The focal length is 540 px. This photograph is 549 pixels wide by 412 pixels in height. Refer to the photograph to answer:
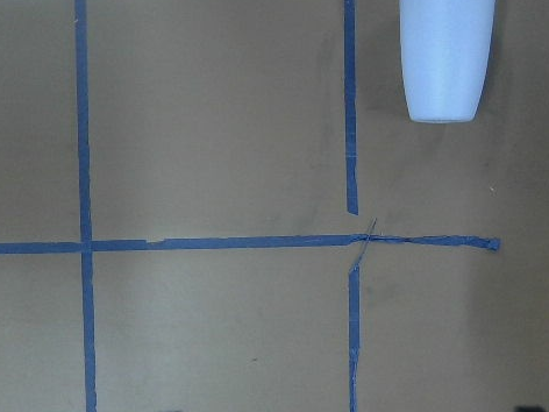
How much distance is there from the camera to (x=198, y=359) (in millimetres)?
504

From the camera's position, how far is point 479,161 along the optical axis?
0.495 m

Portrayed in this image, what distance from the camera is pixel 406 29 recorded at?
452mm

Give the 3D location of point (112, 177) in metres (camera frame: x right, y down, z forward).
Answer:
(-0.148, -0.026, 0.506)

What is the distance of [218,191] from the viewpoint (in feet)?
1.649

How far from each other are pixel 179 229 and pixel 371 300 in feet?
0.622

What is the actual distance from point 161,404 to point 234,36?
13.64 inches

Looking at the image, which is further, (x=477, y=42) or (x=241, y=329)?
(x=241, y=329)

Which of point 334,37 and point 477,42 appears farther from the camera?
point 334,37

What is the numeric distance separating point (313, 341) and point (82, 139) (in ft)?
0.927

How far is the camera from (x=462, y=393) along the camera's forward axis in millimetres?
494

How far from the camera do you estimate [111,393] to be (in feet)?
1.665

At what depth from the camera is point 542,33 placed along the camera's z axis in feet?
1.613

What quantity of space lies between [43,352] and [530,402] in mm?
459

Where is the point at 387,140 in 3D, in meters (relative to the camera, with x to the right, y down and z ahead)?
(0.105, -0.061, 0.498)

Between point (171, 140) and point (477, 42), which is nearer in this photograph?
point (477, 42)

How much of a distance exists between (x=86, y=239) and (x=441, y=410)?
14.44 inches

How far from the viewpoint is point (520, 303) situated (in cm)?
49.2

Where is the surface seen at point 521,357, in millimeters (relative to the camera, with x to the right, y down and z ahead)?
(232, 143, 492)

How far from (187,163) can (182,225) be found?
0.057 m

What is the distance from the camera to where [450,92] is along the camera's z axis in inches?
17.30
